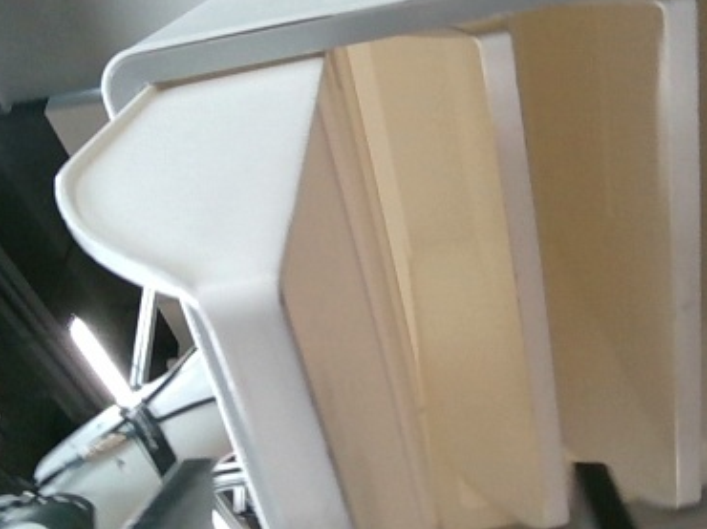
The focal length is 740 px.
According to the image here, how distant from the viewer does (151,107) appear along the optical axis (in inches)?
9.52

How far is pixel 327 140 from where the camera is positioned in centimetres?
22.2

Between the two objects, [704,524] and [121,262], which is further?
[704,524]

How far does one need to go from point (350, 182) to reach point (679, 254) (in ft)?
0.464

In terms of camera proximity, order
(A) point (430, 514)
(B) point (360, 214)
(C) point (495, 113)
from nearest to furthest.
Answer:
1. (C) point (495, 113)
2. (B) point (360, 214)
3. (A) point (430, 514)

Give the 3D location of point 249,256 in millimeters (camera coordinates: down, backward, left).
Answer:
(-1, -129, 17)

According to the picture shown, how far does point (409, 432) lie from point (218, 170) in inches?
7.22

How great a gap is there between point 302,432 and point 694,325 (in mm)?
231

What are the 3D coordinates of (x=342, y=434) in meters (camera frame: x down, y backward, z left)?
(0.035, -0.156, 0.002)

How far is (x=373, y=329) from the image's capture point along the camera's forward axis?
25.3cm

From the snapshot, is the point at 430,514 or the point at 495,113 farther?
the point at 430,514

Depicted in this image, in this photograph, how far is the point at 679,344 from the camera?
31.4 centimetres

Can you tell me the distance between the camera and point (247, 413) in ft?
0.439

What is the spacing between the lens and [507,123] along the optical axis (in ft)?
0.883

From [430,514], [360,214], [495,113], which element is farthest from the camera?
[430,514]

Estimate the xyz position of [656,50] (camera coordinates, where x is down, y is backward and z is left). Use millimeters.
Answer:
(-81, -267, -115)

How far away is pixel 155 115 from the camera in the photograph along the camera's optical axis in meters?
0.232

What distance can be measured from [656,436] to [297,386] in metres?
0.298

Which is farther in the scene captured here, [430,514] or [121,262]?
[430,514]

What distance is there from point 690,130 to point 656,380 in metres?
0.135

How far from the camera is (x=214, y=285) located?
122 millimetres

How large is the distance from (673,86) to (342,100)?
12.7cm

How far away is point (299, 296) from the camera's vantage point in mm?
136
